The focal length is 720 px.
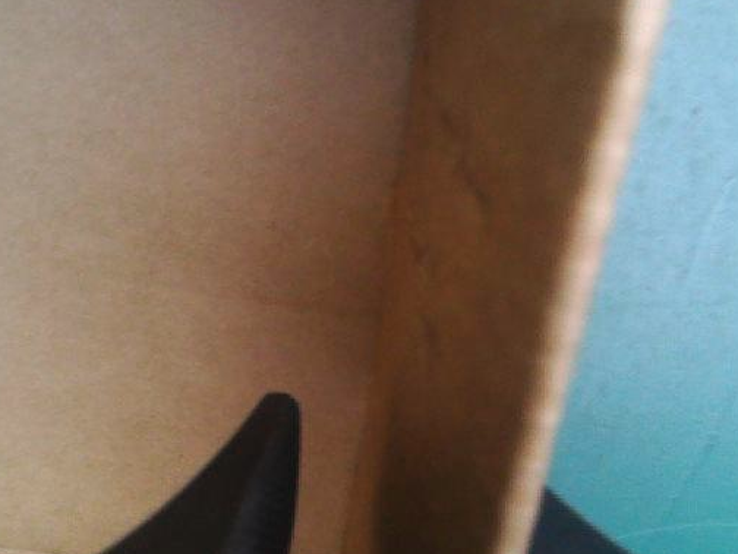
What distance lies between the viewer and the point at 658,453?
7.30 inches

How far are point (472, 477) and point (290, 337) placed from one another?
10.7 cm

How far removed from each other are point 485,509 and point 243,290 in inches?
4.47

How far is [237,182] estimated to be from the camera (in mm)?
166

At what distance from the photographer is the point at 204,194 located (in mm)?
167

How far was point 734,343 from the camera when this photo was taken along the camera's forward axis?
0.583ft

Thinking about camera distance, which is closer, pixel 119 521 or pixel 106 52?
pixel 106 52

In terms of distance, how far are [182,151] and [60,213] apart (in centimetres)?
3.2

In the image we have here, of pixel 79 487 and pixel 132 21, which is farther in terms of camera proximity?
pixel 79 487

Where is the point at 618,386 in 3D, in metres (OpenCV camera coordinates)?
(0.061, 0.027, 0.180)

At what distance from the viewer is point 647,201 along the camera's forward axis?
0.17 metres

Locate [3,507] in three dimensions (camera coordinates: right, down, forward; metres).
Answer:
(-0.094, 0.059, 0.188)

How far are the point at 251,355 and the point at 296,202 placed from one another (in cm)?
4.0

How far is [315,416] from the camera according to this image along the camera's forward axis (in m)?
0.18

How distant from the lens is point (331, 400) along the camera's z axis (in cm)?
18.0

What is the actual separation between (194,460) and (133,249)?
5.6 centimetres

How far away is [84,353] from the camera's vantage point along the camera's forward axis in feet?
0.58

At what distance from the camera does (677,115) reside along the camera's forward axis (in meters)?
0.16

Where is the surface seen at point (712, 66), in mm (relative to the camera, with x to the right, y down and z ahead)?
(75, -46, 161)
